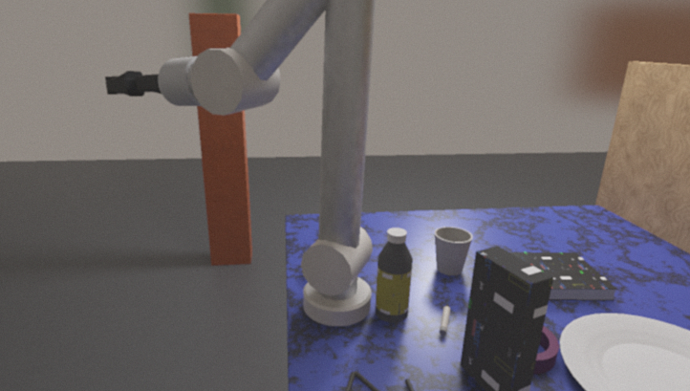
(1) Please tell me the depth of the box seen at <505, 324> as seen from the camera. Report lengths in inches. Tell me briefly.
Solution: Around 20.4 inches.
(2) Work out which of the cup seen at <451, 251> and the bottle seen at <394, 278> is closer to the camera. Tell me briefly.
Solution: The nearer one is the bottle.
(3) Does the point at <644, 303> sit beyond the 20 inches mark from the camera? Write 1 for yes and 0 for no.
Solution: 1
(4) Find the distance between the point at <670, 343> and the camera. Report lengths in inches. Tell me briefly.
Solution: It's about 25.8 inches away.
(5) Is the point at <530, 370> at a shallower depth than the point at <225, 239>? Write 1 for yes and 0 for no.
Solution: 1
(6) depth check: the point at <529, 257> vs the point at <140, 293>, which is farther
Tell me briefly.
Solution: The point at <140, 293> is more distant.
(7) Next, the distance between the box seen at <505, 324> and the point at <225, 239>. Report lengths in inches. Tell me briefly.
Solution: I get 89.5 inches.
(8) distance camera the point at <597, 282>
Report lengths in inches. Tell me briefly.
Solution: I'd estimate 30.8 inches.
